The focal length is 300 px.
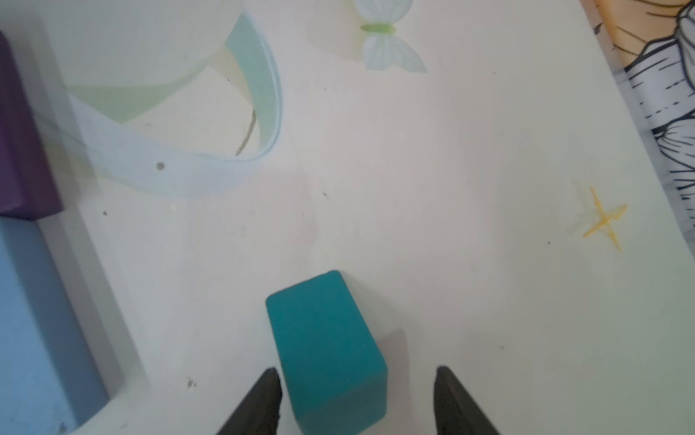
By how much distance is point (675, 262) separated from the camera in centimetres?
17.0

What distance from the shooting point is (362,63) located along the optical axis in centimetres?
13.5

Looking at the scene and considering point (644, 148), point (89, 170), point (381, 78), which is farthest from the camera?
point (644, 148)

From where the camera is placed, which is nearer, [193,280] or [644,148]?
[193,280]

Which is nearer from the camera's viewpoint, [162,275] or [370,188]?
[162,275]

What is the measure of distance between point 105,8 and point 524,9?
0.668 feet

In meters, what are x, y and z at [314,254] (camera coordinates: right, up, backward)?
(-0.013, -0.014, -0.120)

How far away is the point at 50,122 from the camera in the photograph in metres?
0.104

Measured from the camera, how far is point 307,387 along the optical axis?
3.38 inches

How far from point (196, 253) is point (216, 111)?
5.2cm

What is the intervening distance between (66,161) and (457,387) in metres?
0.144

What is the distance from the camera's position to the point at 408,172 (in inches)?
5.28

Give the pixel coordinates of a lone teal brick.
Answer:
(325,337)

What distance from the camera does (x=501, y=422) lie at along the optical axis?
131 millimetres

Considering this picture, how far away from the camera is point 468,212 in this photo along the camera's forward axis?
0.457 ft

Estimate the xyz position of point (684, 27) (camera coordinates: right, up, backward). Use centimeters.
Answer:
(19.9, 10.4, -16.6)

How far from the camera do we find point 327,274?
11.3cm

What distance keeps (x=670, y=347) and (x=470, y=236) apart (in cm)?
13.7
